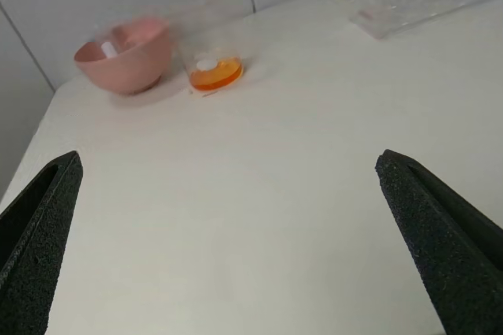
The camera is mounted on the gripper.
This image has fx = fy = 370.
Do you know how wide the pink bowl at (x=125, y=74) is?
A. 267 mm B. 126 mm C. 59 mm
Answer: B.
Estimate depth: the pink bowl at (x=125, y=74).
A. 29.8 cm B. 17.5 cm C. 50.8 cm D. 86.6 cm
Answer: C.
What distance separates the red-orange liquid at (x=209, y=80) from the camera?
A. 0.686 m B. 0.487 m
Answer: B.
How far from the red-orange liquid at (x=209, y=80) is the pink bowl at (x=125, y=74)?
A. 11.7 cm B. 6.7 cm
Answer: A.
